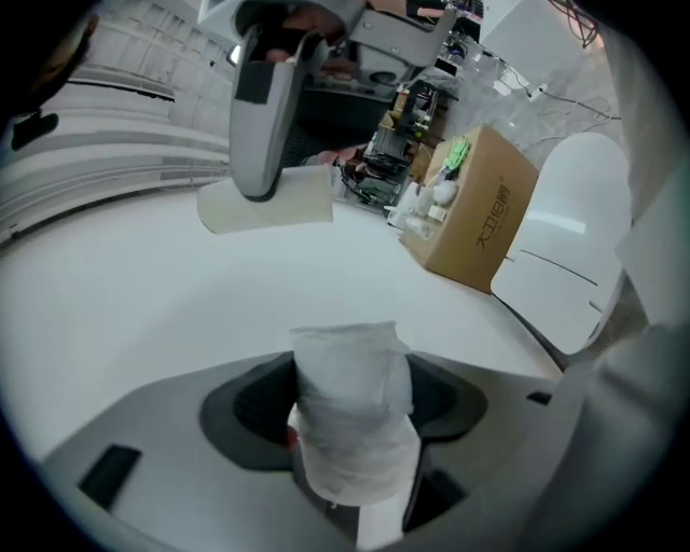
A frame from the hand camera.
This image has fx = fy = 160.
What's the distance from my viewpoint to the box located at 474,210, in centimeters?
~63.1 centimeters
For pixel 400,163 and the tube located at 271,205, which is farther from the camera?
Pixel 400,163
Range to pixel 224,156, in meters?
~1.158 meters
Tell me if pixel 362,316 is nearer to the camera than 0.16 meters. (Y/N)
N
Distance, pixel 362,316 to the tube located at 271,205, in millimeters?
~292 millimeters
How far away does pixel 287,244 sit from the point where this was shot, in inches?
~21.8 inches
